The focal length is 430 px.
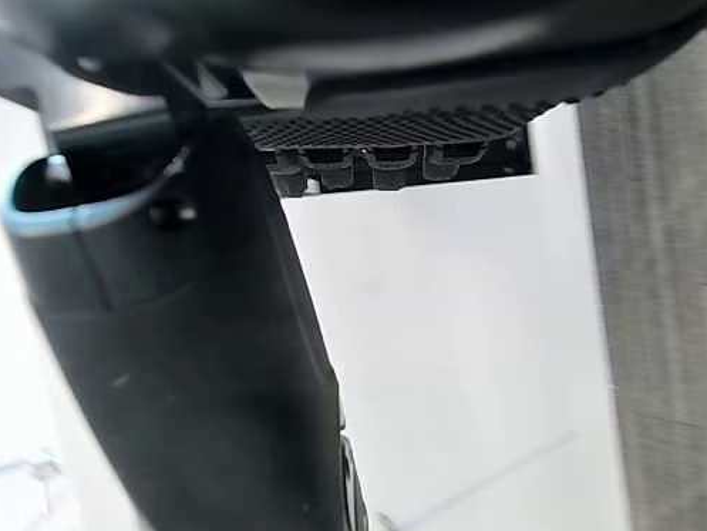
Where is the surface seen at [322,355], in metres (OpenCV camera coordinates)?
(-0.005, 0.015, 0.073)

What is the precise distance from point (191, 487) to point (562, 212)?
0.775 meters

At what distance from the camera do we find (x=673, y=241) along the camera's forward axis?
2.055 feet

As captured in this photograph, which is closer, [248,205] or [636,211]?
[248,205]

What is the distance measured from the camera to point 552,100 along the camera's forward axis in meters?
0.062

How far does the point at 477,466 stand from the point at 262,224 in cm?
63.8

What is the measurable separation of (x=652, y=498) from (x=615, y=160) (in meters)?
0.575

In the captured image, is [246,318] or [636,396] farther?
[636,396]

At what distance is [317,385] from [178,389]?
0.022 metres

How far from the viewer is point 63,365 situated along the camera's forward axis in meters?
0.054

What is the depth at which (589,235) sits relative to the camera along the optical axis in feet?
2.434

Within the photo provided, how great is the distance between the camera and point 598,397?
0.746 m

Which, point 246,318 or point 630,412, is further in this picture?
point 630,412

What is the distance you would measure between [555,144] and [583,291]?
10.20 inches

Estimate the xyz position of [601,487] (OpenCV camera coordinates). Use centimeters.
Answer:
(43.7, 39.2, 73.6)

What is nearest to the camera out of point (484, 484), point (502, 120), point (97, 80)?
point (97, 80)

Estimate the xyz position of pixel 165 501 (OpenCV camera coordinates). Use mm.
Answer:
(-27, 34, 62)

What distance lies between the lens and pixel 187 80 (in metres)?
0.053

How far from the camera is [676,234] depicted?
621 millimetres

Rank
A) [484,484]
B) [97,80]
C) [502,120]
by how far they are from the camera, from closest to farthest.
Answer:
[97,80], [502,120], [484,484]

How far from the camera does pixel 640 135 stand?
0.647 m

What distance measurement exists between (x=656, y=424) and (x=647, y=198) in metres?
0.368

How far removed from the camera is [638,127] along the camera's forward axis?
648mm
